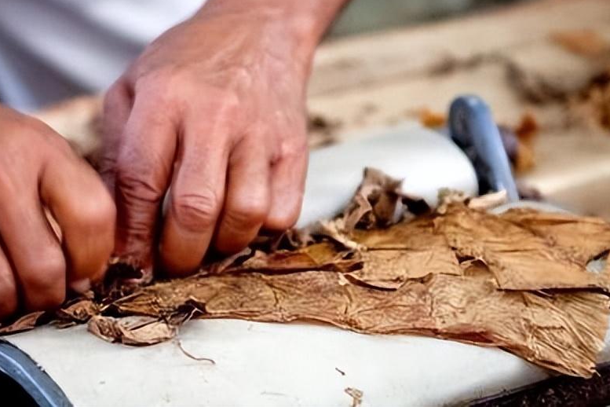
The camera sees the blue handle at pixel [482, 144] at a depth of 0.924 m.
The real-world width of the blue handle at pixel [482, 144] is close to 0.021 m.
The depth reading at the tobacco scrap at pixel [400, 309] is 0.805 m.
